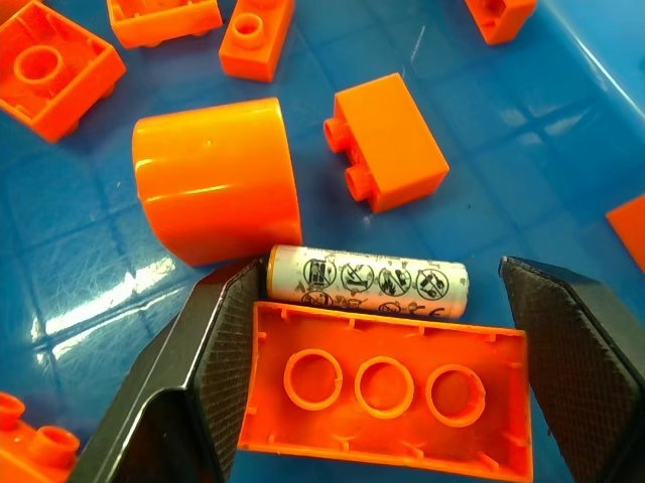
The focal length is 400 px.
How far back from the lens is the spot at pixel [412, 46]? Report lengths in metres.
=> Approx. 0.134 metres
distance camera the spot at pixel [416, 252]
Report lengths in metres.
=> Approx. 0.112 metres
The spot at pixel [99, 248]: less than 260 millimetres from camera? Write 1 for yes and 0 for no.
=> 1
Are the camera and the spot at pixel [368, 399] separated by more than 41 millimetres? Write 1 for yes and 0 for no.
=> 1
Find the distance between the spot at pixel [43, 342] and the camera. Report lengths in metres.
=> Approx. 0.103 metres
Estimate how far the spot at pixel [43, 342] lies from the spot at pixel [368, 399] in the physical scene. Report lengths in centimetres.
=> Approx. 8.5 centimetres
